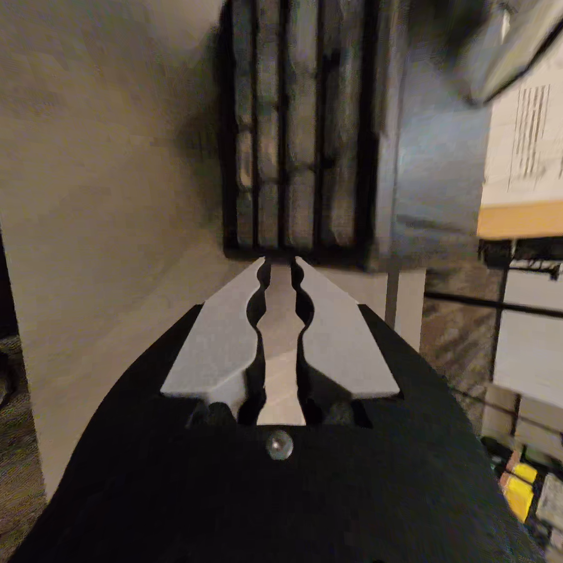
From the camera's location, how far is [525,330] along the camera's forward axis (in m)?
3.426

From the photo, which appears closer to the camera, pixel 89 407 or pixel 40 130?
pixel 40 130

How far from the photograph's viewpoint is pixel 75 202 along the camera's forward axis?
0.212 m

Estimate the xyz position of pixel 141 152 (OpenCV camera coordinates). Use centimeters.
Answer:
(-14.1, -13.0, 23.7)

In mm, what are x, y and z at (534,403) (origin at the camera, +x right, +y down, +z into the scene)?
(3962, 1907, 3696)

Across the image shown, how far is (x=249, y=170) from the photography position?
0.781 ft

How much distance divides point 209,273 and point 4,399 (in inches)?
33.19

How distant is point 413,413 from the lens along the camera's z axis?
5.9cm

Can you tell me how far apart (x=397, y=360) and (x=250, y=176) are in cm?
22.1

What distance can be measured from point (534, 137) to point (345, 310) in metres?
0.417

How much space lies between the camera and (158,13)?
0.760 ft

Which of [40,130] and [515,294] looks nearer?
[40,130]

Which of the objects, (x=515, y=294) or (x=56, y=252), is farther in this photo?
(x=515, y=294)

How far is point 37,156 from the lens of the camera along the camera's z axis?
195 mm

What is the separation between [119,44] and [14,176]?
0.497 ft

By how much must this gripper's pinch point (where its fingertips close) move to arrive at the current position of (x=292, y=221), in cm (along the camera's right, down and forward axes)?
(0.8, -3.3, 3.6)

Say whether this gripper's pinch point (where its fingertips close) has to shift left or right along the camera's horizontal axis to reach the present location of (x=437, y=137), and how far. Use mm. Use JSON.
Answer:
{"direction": "right", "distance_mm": 97}

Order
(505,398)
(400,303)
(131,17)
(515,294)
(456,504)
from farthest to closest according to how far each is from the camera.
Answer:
(505,398) > (515,294) > (400,303) > (131,17) > (456,504)

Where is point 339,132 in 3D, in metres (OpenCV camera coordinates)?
(0.034, -0.088, 0.140)

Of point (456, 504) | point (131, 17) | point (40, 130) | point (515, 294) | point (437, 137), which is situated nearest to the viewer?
point (456, 504)

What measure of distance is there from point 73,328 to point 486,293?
4.243m

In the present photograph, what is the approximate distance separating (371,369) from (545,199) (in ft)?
1.425

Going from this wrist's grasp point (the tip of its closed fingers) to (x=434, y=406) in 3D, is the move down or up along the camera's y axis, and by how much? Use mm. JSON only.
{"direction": "down", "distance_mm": 47}

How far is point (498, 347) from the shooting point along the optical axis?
12.174 feet

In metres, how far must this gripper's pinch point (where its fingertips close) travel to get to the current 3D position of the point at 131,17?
0.279

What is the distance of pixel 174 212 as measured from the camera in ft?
0.855

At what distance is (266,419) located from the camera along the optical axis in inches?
14.59
